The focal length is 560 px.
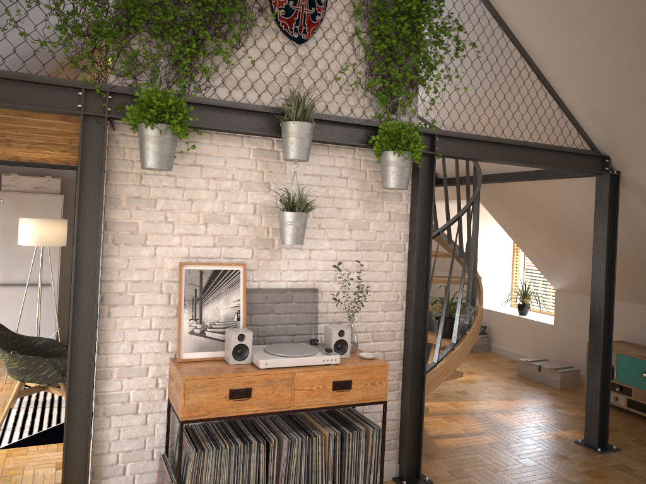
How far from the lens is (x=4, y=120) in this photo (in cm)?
378

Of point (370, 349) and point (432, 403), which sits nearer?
point (370, 349)

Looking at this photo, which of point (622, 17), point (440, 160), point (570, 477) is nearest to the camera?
point (622, 17)

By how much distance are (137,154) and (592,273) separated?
3.86 m

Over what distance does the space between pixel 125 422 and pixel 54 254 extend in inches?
167

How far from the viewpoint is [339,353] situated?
3.55m

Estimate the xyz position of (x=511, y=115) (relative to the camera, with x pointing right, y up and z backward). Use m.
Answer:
(1.74, 0.95, -5.16)

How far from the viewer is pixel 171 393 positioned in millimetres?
3236

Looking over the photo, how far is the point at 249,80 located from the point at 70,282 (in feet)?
17.0

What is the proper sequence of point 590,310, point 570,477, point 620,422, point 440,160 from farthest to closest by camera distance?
1. point 440,160
2. point 620,422
3. point 590,310
4. point 570,477

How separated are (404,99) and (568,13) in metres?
1.27

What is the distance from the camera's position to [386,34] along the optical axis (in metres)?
3.96

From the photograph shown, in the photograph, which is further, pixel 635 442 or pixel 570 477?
pixel 635 442

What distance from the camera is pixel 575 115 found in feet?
15.2

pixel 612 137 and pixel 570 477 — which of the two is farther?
pixel 612 137

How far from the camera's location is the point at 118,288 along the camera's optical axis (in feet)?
10.7

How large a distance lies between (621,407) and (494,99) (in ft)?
11.3

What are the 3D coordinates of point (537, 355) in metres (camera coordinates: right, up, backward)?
(2.92, -1.87, -7.59)

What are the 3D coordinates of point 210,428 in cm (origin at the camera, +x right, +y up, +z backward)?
(-67, -125, -333)

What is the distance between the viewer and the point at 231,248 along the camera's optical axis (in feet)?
11.5

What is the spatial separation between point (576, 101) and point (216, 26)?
9.54 ft

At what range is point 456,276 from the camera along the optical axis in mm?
5602

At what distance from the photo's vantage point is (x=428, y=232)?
4.05m
